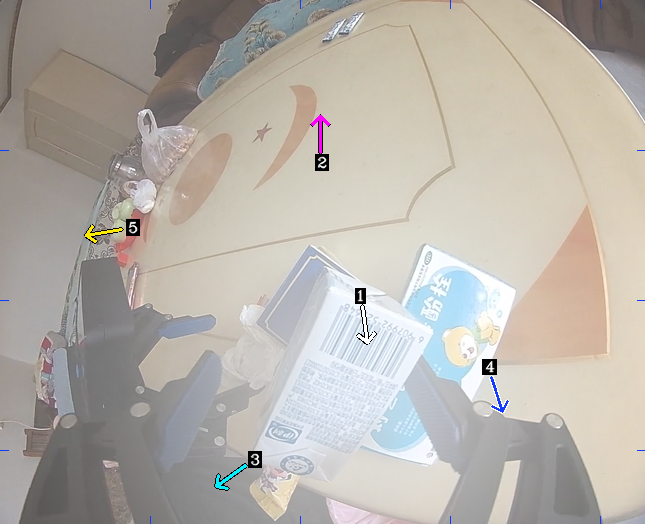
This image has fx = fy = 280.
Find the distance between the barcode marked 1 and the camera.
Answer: 0.089 m
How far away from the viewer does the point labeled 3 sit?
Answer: 0.297 m
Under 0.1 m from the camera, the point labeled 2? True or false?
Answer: False
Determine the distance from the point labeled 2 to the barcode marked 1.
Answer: 0.298 m
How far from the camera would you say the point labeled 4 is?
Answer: 0.120 m
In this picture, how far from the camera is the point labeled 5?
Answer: 2.117 m
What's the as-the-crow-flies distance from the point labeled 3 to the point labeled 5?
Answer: 3.031 m
